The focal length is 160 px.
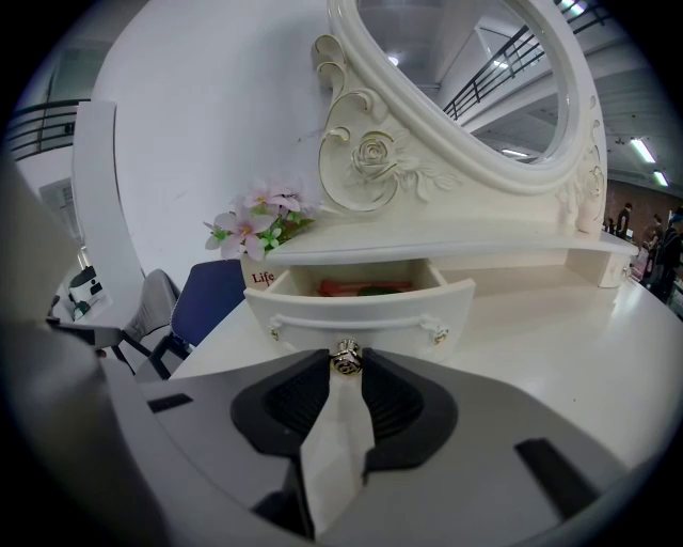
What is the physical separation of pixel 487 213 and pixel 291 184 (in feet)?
1.01

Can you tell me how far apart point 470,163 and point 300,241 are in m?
0.26

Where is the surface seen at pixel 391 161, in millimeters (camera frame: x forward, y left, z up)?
(185, -64, 148)

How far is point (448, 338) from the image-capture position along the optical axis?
11.1 cm

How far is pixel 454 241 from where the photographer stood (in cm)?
12.2

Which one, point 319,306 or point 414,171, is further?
point 414,171

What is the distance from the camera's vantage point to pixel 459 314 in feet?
0.34

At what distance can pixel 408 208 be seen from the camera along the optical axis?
0.745 ft

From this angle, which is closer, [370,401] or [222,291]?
[370,401]

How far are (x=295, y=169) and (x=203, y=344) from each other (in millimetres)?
328

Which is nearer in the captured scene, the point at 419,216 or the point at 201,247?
the point at 419,216

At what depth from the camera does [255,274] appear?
0.25 metres

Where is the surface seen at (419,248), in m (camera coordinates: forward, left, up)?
(0.124, -0.063, 0.020)

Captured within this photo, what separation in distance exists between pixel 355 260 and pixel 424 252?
57 mm

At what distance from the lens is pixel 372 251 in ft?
0.42

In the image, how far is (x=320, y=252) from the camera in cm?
14.1

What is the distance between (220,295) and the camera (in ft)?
1.14
